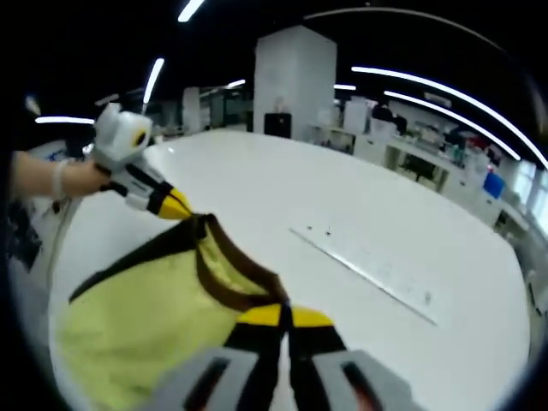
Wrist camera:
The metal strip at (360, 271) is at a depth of 23.7 centimeters.
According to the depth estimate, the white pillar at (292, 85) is 201.3 centimeters from the camera.
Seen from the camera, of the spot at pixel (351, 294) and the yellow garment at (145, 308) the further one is the spot at pixel (351, 294).
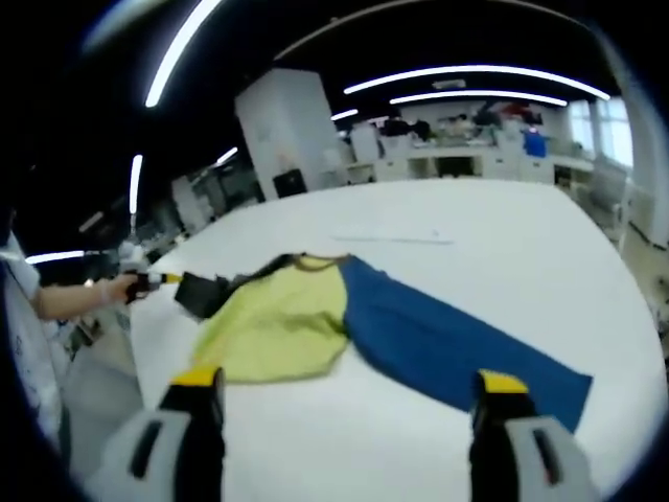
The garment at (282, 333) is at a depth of 29.2 centimeters.
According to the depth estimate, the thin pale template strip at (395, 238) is 47.5 centimeters from the camera.
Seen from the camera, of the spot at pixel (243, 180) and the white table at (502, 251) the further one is the spot at pixel (243, 180).
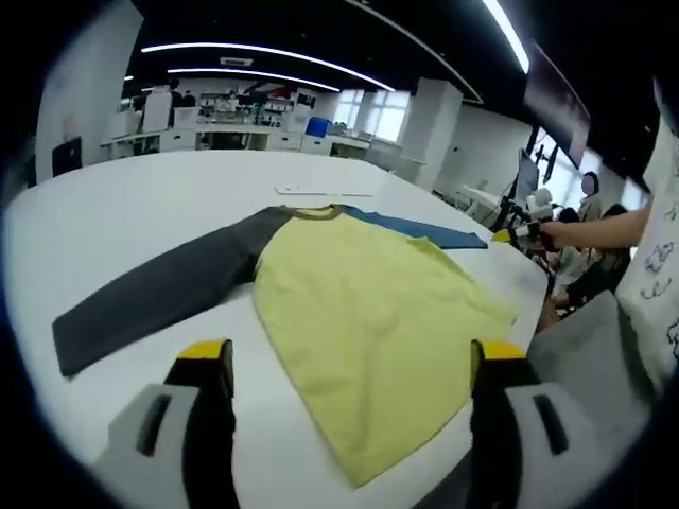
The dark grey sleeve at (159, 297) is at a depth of 17.8 centimeters.
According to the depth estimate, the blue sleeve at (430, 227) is 58.1 centimeters from the camera.
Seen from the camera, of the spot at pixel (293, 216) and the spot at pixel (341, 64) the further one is the spot at pixel (341, 64).
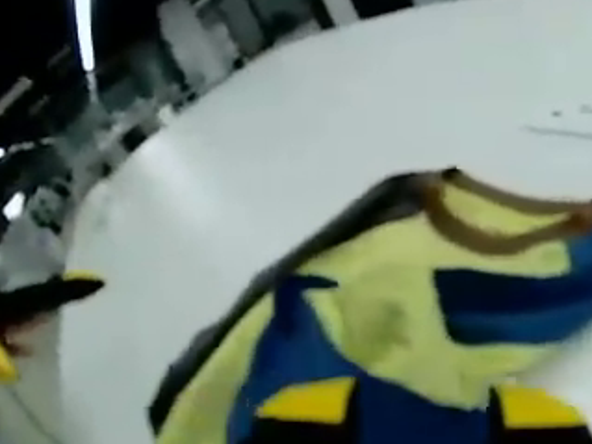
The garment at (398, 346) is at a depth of 16.1 centimeters.
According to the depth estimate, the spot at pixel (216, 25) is 531.6 centimeters from the camera.
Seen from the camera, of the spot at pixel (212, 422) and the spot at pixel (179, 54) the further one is the spot at pixel (179, 54).
